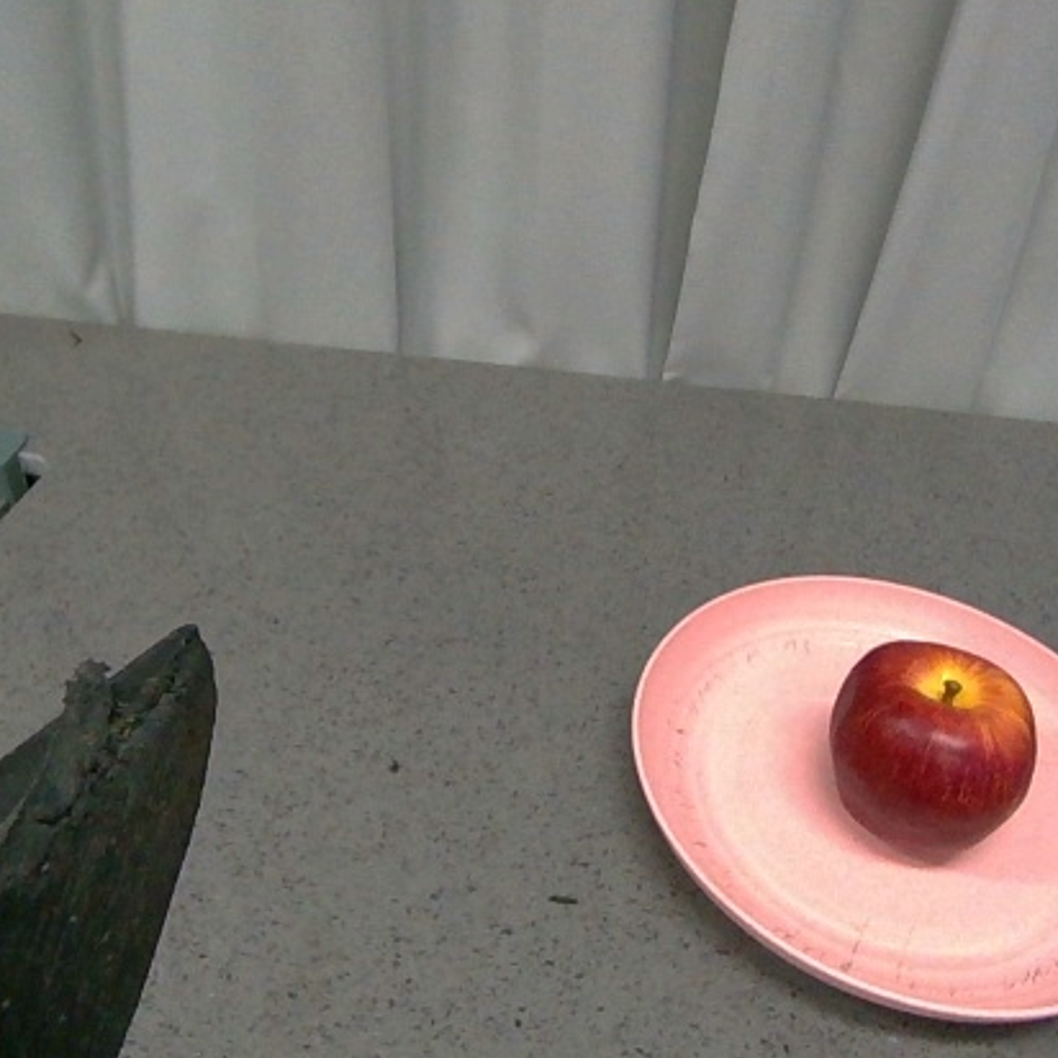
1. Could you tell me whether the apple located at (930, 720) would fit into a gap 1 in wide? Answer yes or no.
no
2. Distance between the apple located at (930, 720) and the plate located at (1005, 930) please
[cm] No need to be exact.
9 cm
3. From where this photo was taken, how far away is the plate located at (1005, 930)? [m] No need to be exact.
0.39 m
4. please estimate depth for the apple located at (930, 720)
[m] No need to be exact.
0.39 m
